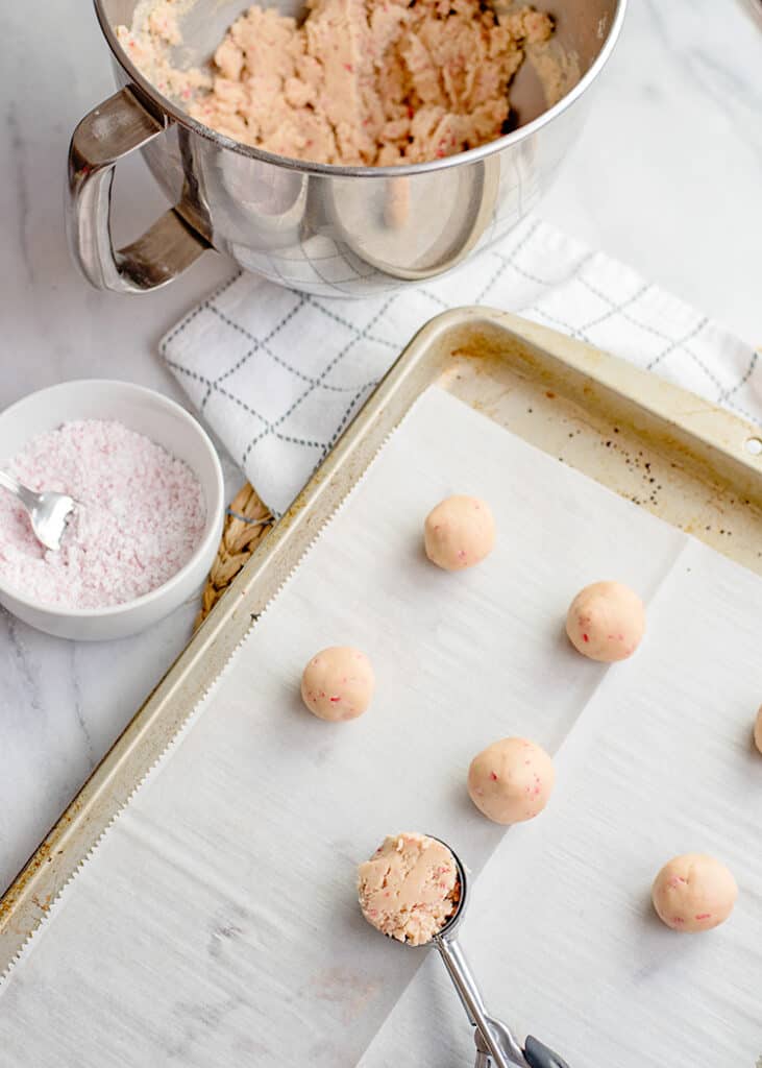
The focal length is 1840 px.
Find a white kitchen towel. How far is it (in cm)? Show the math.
Position in the image: (352, 342)
Edges: (177, 375), (750, 346)
Size in pixels = sqrt((750 - 177)^2 + (375 - 346)^2) = 574 px
True size: about 27.7 cm
Distance from the camera = focal length * true size / size in pixels = 1840 * 27.7 / 574 = 88.8 cm
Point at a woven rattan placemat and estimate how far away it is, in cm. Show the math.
Position in the image: (235, 544)
Edges: (197, 626), (255, 490)
Size in pixels = sqrt((255 - 197)^2 + (626 - 490)^2) = 148 px
True size: about 6.9 cm
Distance from the camera = focal length * true size / size in pixels = 1840 * 6.9 / 148 = 85.8 cm
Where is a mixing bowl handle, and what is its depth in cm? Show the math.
Position in the image: (96, 204)
Edges: (98, 107), (141, 292)
Size in pixels = sqrt((141 - 98)^2 + (292 - 107)^2) = 190 px
True size: about 8.1 cm
Distance from the camera = focal length * true size / size in pixels = 1840 * 8.1 / 190 = 78.4 cm
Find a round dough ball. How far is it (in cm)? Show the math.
Position in the image: (511, 780)
Edges: (476, 806), (546, 753)
Size in pixels = sqrt((546 - 476)^2 + (806 - 753)^2) = 88 px
True size: about 3.7 cm
Distance from the camera = focal length * true size / size in pixels = 1840 * 3.7 / 88 = 77.4 cm
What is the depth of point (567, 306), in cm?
90.2
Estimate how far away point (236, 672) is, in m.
0.81
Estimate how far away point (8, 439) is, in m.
0.84
